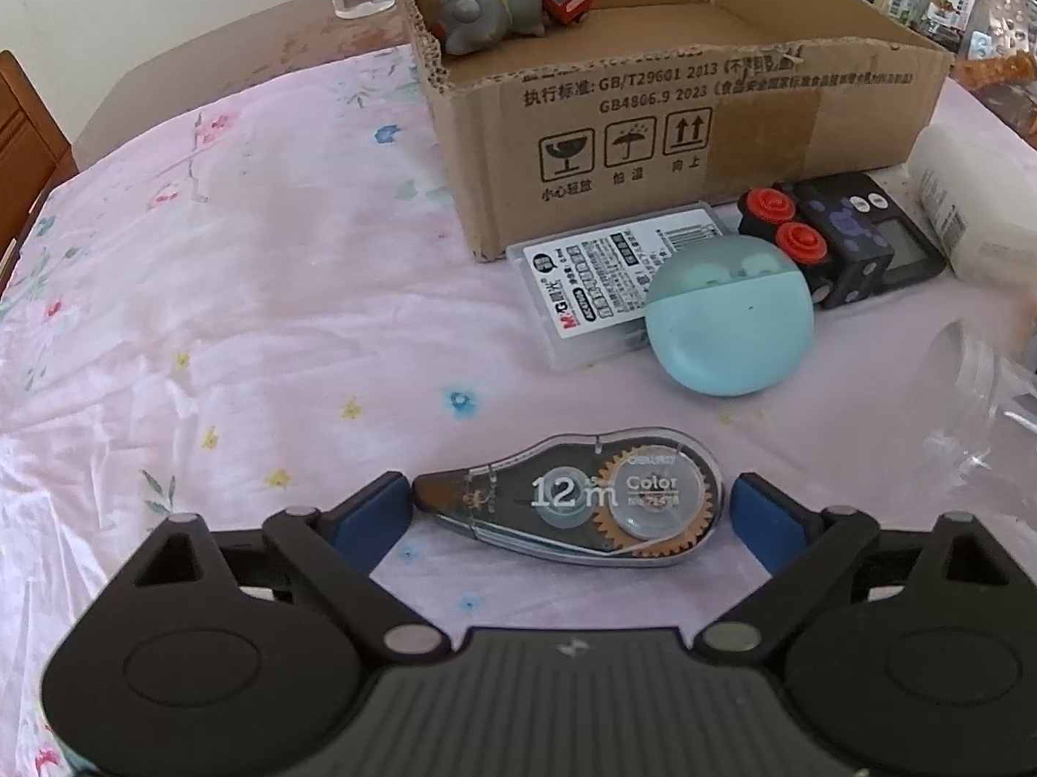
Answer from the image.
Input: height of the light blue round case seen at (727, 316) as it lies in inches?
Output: 1.2 in.
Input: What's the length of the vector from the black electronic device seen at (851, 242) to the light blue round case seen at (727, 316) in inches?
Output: 2.6 in.
